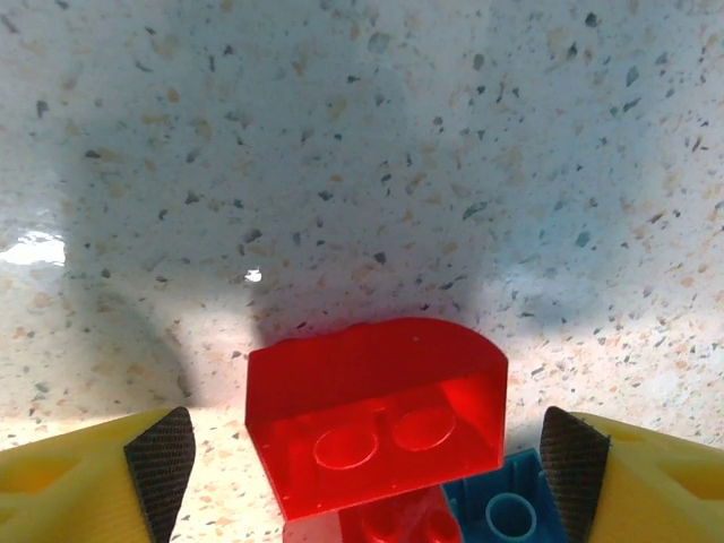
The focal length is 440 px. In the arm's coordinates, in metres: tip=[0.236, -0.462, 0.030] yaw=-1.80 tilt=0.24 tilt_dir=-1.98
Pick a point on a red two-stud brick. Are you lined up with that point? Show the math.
Red two-stud brick: pixel (378, 413)
Spot straight below the gripper: (367, 432)
Error right in the image ~ 0.000 m
Error up in the image ~ 0.012 m
Image right, in the arm's axes = (cos(yaw), sin(yaw)) = (cos(-1.80), sin(-1.80)) = (-0.227, -0.974)
Image up, in the arm's axes = (-sin(yaw), cos(yaw)) = (0.974, -0.227)
Move = error right * image right + error up * image up = 0.000 * (-0.227, -0.974) + 0.012 * (0.974, -0.227) = (0.012, -0.003) m
Goal = tip + move = (0.236, -0.462) + (0.012, -0.003) = (0.248, -0.465) m
Length of the move = sqrt(0.012**2 + (-0.003)**2) = 0.012 m
Lined up (within 0.02 m)? 0.012 < 0.02, so yes
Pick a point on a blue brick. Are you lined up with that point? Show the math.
Blue brick: pixel (514, 509)
Spot straight below the gripper: (367, 432)
Error right in the image ~ 0.042 m
Error up in the image ~ -0.042 m
Image right, in the arm's axes = (cos(yaw), sin(yaw)) = (cos(-1.80), sin(-1.80)) = (-0.227, -0.974)
Image up, in the arm's axes = (-sin(yaw), cos(yaw)) = (0.974, -0.227)
Move = error right * image right + error up * image up = 0.042 * (-0.227, -0.974) + (-0.042) * (0.974, -0.227) = (-0.050, -0.031) m
Goal = tip + move = (0.236, -0.462) + (-0.050, -0.031) = (0.186, -0.493) m
Length of the move = sqrt((-0.050)**2 + (-0.031)**2) = 0.059 m
Lined up (within 0.02 m)? 0.059 >= 0.02, so no
